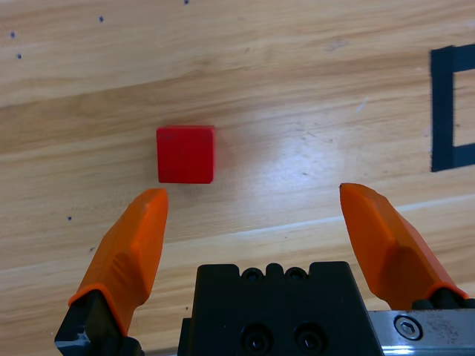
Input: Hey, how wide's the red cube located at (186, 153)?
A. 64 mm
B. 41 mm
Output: B
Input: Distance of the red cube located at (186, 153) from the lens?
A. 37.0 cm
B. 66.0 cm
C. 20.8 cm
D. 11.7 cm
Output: C
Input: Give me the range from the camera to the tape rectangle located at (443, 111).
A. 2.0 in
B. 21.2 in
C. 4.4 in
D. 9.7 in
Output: D
